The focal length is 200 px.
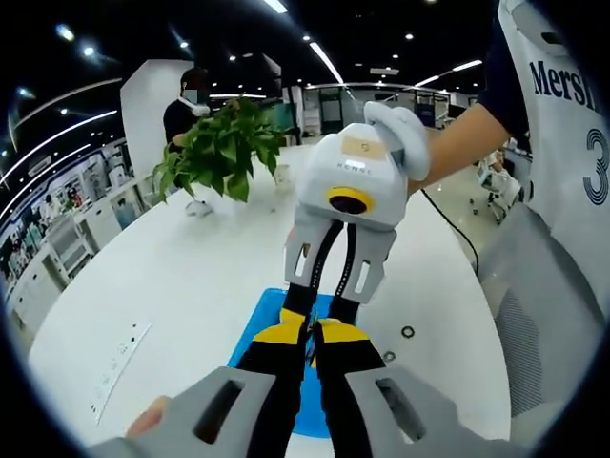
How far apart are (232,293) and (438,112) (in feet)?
22.104

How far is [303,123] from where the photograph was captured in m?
5.840

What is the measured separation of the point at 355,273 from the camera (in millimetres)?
151

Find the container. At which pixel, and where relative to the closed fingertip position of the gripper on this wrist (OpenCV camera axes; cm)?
(259, 323), offset (-6.5, 5.9, 11.0)

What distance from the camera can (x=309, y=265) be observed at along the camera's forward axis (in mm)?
160

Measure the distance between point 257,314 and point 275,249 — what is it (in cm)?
20.6

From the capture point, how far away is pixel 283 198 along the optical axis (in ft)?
2.128

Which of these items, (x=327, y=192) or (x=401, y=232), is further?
(x=401, y=232)

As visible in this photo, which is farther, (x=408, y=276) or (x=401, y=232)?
(x=401, y=232)

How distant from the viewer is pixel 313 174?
0.365ft

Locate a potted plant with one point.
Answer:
(224, 157)

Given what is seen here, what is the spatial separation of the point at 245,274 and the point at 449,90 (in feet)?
23.905

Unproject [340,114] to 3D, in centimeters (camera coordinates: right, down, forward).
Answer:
(100.7, -364.5, 554.4)

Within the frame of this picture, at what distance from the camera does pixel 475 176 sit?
3032mm

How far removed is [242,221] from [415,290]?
1.505ft

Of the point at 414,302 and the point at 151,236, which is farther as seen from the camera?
the point at 151,236

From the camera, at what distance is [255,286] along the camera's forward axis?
0.333 m

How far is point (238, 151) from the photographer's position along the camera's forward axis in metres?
0.446

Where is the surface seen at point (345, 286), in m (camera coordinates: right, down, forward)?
(0.028, 0.044, 0.150)
